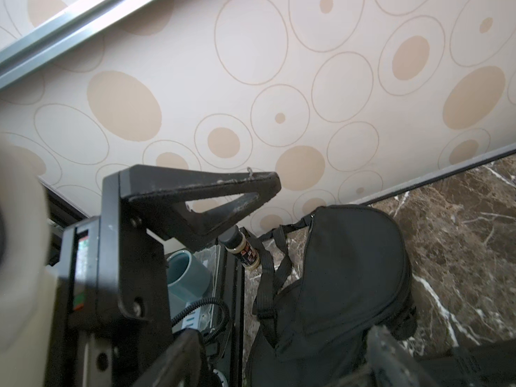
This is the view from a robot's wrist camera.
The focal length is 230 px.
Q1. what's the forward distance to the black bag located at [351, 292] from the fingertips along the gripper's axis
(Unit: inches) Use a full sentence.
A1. The approach depth from the fingertips to the black bag located at [351, 292] is about 8.1in.

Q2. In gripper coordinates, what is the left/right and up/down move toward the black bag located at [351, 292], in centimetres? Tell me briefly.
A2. The gripper should go 10.1cm right and 17.9cm down.

